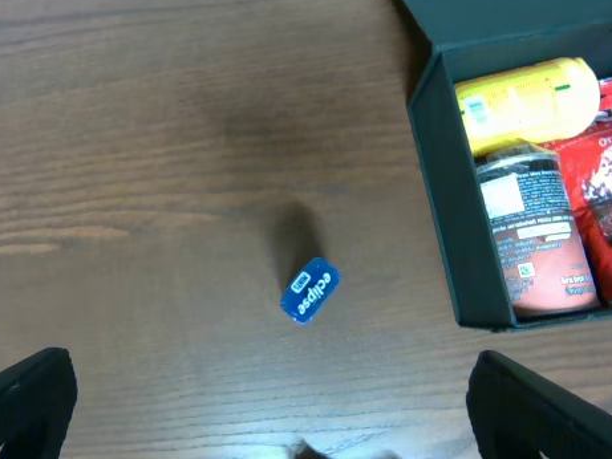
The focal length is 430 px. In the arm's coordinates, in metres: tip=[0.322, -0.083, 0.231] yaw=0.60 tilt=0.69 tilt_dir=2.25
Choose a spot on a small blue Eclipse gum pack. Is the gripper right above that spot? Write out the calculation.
Small blue Eclipse gum pack: pixel (315, 281)
Spot straight below the gripper: (285, 335)
Error right in the picture ≈ 0.020 m
Error up in the picture ≈ 0.034 m
Picture right, in the arm's axes = (cos(yaw), sin(yaw)) = (cos(0.60), sin(0.60)) = (0.825, 0.565)
Picture up, in the arm's axes = (-sin(yaw), cos(yaw)) = (-0.565, 0.825)
Move = error right × picture right + error up × picture up = 0.020 × (0.825, 0.565) + 0.034 × (-0.565, 0.825) = (-0.003, 0.039) m
Goal = tip + move = (0.322, -0.083) + (-0.003, 0.039) = (0.319, -0.044) m
Length of the move = √((-0.003)² + 0.039²) = 0.039 m
Lined up (within 0.02 m)? 0.039 ≥ 0.02, so no
